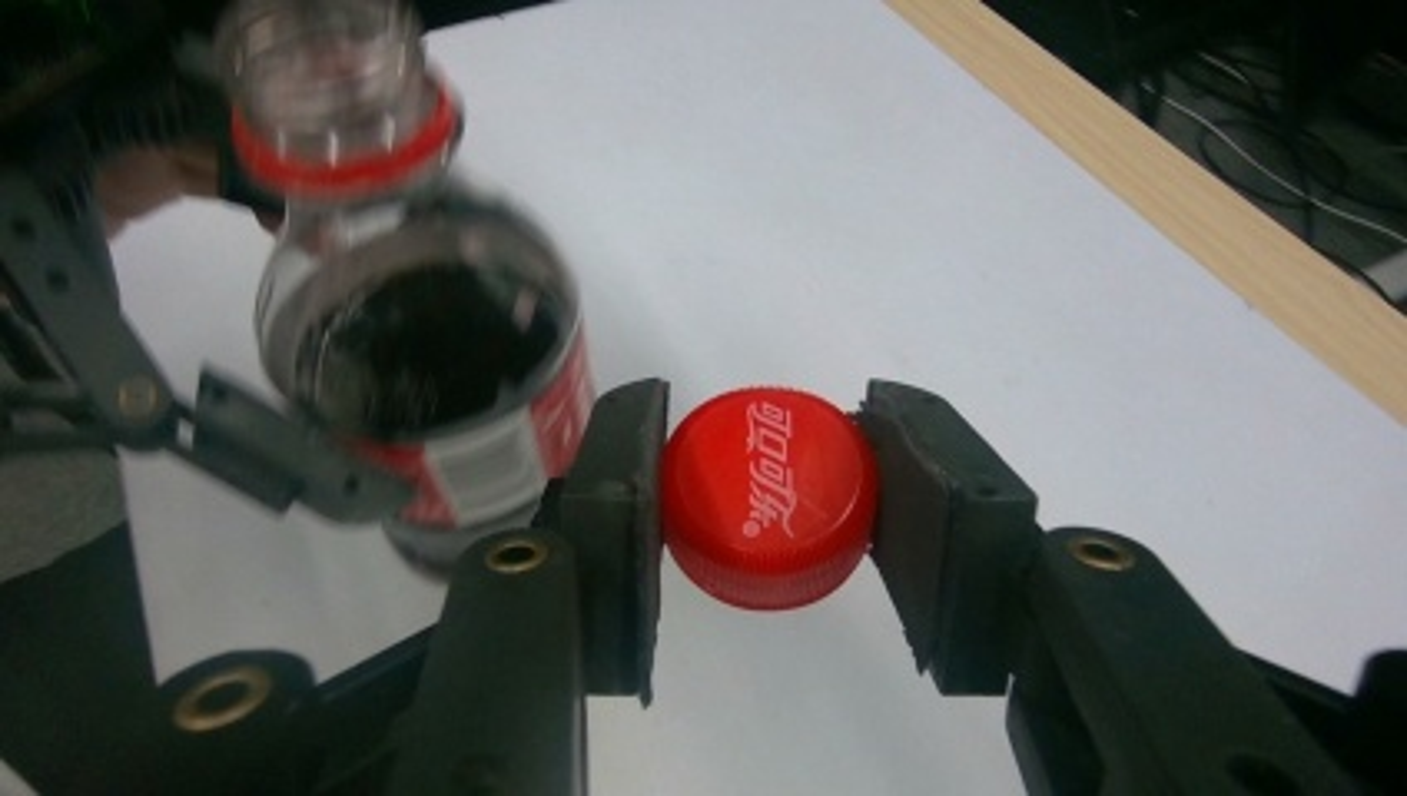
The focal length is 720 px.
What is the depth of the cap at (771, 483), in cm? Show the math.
Actual size ≈ 3.0 cm
Endpoints: (771, 389), (771, 608)
Size in pixels = 608 - 389 = 219 px
Depth = focal length * actual size / size in pixels = 720 * 3.0 / 219 = 9.9 cm
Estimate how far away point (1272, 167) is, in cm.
130.9
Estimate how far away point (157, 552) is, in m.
0.267
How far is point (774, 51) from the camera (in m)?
0.453
